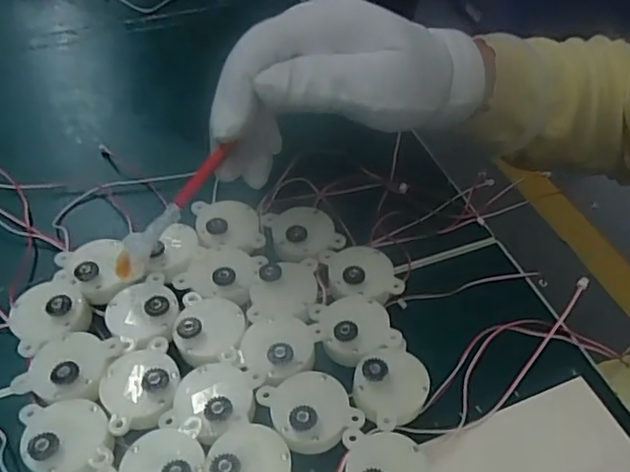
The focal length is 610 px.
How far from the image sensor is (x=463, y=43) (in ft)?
1.029

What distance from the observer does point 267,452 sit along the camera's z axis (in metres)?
0.233

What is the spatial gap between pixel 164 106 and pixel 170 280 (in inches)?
7.09

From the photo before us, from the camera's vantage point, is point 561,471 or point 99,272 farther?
point 99,272

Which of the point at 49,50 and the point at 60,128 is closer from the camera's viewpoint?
the point at 60,128

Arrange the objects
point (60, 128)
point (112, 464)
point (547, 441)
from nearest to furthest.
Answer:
point (112, 464), point (547, 441), point (60, 128)

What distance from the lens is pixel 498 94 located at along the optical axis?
0.333m

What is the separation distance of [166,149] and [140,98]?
2.58 inches

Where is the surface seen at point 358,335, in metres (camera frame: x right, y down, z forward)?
(0.020, 0.045, 0.269)

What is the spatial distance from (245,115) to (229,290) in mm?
83

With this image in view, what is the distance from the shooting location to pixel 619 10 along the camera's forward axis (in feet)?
6.091

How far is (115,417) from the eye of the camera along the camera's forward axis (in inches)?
9.73

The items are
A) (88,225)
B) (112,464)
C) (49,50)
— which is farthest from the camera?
(49,50)

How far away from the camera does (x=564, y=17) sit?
183.1 centimetres

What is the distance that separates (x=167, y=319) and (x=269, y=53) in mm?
126

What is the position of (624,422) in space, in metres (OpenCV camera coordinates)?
(0.141, 0.085, 0.262)

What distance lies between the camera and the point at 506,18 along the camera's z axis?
1.786m

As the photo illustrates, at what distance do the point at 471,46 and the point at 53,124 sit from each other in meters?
0.274

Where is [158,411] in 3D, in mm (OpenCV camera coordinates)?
(-64, 72, 250)

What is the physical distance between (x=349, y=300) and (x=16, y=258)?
186 mm

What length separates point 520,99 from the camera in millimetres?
341

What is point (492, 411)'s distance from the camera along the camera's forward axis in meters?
0.269

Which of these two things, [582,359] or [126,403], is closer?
[126,403]
